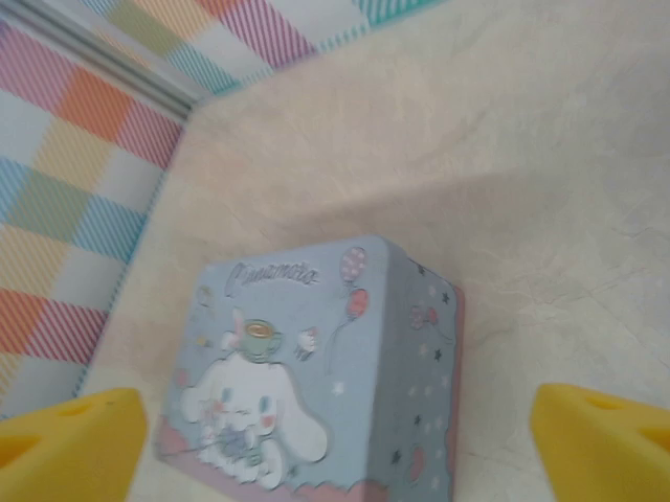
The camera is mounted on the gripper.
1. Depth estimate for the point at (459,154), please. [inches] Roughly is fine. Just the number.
11
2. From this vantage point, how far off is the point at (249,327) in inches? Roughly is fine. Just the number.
9
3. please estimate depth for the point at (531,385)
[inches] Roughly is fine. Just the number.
8
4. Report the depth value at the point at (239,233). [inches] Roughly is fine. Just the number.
17
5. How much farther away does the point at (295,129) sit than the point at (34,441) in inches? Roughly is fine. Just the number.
14
